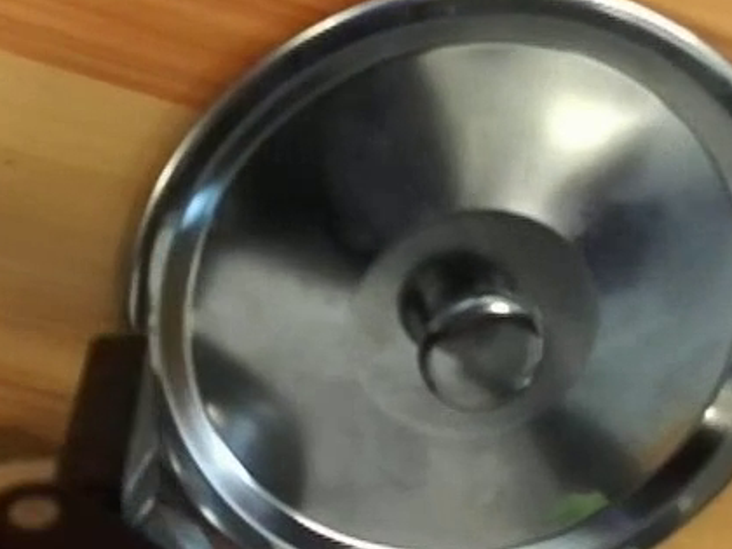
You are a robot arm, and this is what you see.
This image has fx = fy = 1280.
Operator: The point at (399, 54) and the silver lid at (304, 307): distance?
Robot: The distance is about 1.5 in.
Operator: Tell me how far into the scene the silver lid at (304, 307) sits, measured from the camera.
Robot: It's roughly 7.1 in from the lens.
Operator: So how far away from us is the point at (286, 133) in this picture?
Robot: About 6.7 in.
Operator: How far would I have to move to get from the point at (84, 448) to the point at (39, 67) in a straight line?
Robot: Approximately 2.4 in.
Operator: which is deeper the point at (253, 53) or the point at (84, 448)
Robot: The point at (253, 53) lies farther out.
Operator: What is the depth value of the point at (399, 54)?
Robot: Roughly 6.6 in.
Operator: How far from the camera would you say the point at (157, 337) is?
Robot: Looks like 7.0 in.
